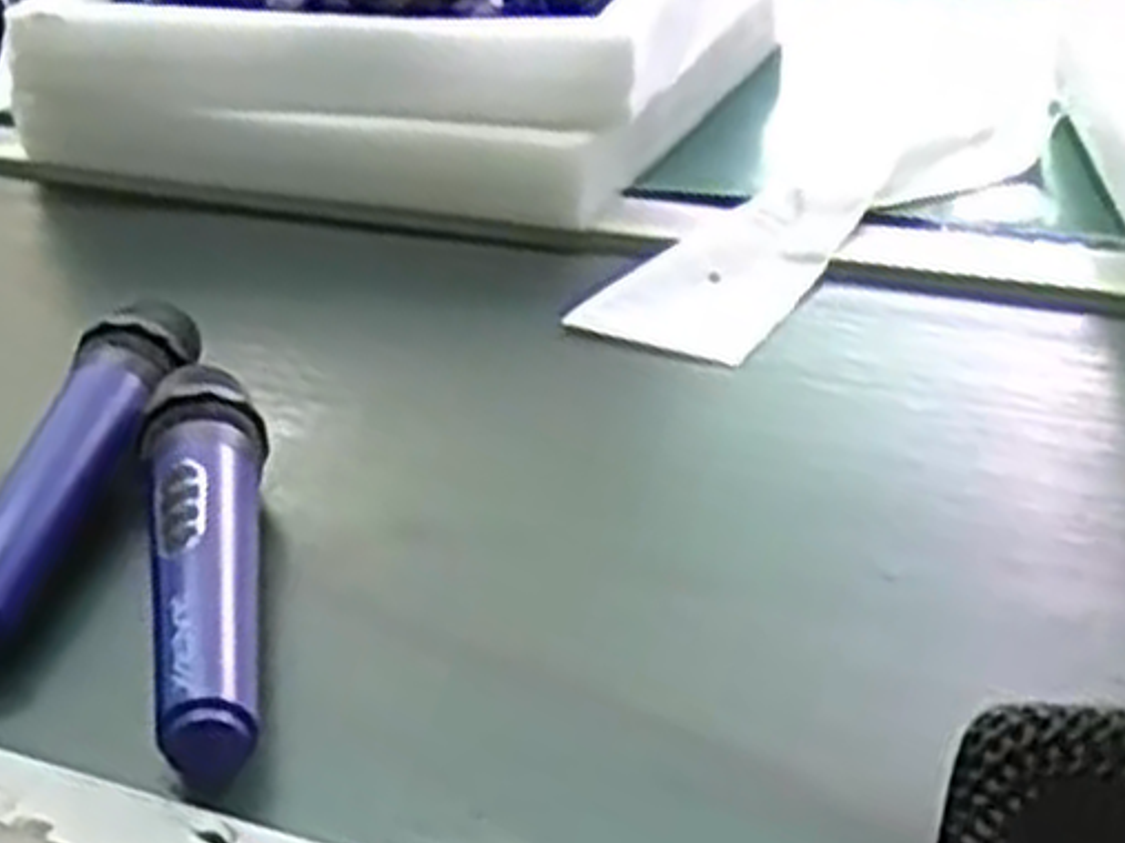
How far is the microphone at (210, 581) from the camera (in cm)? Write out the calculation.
Opposite edges: (202, 364), (202, 798)
Real size across the view ≈ 15.2 cm
Apparent size = 798 − 364 = 434 px
Focal length ≈ 1730 px
Distance = focal length × real size ÷ apparent size = 1730 × 15.2 ÷ 434 = 60.6 cm
